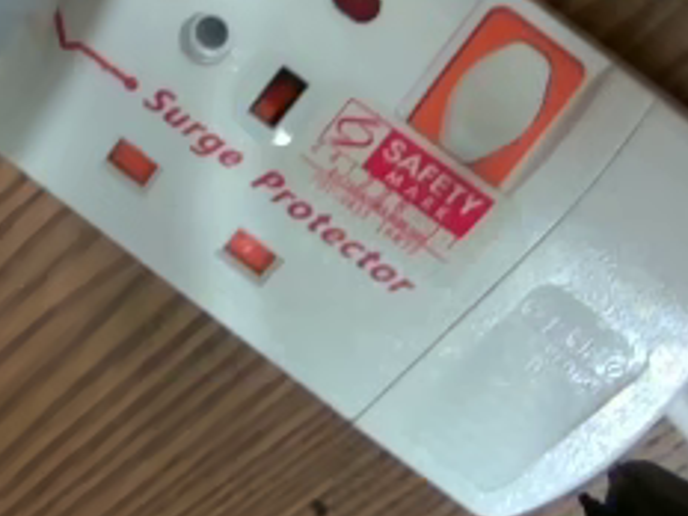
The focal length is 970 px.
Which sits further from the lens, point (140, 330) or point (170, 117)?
point (140, 330)
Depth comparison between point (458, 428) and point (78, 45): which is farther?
point (458, 428)
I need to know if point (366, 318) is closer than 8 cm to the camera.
no
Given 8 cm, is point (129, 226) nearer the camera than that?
no
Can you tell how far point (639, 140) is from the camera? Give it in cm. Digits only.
13.6
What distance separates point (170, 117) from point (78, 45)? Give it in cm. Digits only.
1.7
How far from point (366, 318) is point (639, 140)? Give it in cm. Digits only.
4.4
